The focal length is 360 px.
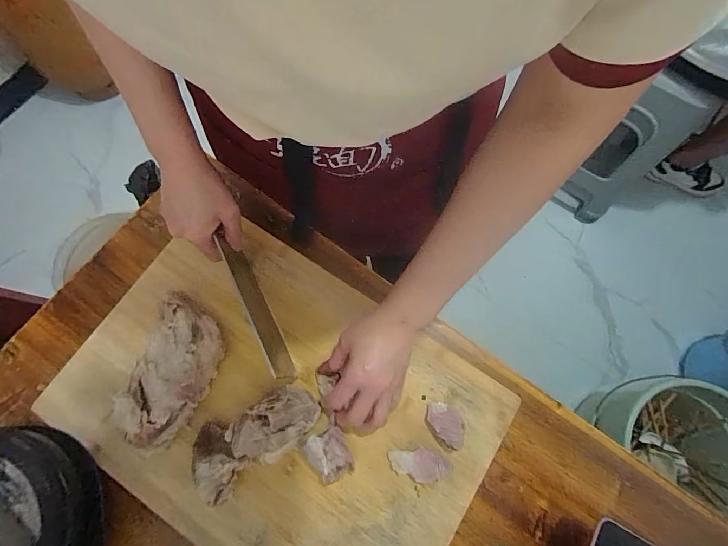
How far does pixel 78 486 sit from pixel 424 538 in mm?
387

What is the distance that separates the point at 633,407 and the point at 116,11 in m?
1.16

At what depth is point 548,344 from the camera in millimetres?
1300

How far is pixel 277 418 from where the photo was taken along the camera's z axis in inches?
15.42

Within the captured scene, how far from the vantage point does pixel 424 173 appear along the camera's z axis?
480 mm

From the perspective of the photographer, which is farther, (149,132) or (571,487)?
(571,487)

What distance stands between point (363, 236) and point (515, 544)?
0.42 m

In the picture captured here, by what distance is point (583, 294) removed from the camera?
4.240 feet

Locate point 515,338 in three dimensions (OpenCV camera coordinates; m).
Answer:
(0.570, 0.247, 1.351)

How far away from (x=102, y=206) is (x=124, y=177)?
0.469 ft

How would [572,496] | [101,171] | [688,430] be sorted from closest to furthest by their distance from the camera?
[572,496], [688,430], [101,171]

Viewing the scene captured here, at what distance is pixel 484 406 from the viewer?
444 mm

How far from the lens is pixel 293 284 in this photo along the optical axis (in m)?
0.49

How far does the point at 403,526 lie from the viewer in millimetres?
406

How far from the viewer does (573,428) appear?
44.6 centimetres

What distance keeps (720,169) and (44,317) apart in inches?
76.03

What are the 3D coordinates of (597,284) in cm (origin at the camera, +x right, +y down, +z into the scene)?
(83.0, 4.0, 128.2)

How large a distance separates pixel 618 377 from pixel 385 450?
106.5 cm

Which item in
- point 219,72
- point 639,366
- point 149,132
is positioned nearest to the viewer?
point 219,72

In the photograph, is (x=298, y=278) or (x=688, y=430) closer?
(x=298, y=278)

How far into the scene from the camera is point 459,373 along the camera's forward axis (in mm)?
451

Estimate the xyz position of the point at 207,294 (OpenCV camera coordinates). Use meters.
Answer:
(-0.209, 0.029, 0.481)

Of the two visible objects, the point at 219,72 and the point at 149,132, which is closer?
the point at 219,72
